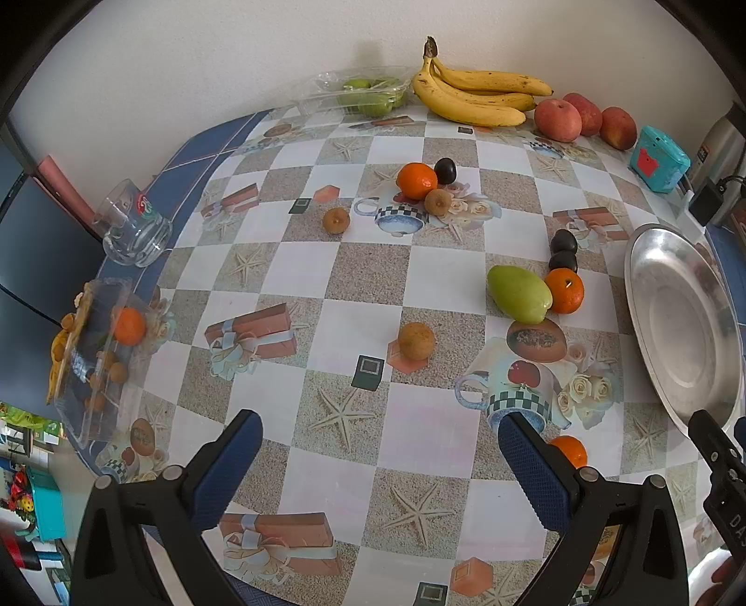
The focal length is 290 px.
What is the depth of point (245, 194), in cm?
31.8
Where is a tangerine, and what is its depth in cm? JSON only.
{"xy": [415, 179], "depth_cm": 24.5}
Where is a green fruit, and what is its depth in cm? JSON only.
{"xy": [519, 291], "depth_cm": 18.5}
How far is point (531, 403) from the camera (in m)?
0.184
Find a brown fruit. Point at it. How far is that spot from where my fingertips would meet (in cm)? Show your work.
Where the fingertips would meet: pixel (377, 403), depth ≈ 13.1 cm
Brown fruit: pixel (415, 339), depth ≈ 19.3 cm
Forward = object depth - fingertip depth = 19.3 - 13.1 = 6.2 cm
Right of the fingertips ≈ 2.6 cm
Down from the fingertips ≈ -2.7 cm
Straight-line distance = sqrt(forward^2 + right^2 + down^2) = sqrt(6.2^2 + 2.6^2 + (-2.7)^2) = 7.2 cm
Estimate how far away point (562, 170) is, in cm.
26.6
